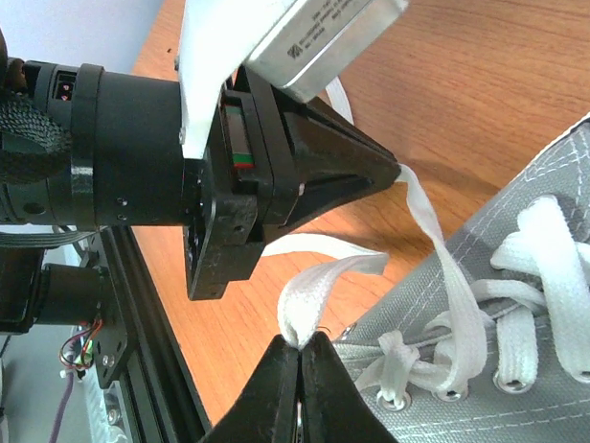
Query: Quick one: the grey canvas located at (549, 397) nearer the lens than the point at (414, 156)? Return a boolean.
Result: True
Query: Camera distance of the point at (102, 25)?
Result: 53.9cm.
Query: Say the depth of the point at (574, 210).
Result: 9.7cm.
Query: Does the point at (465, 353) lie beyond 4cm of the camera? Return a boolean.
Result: True
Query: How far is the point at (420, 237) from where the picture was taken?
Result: 17.6cm.
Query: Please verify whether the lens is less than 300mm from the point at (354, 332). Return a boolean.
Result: True
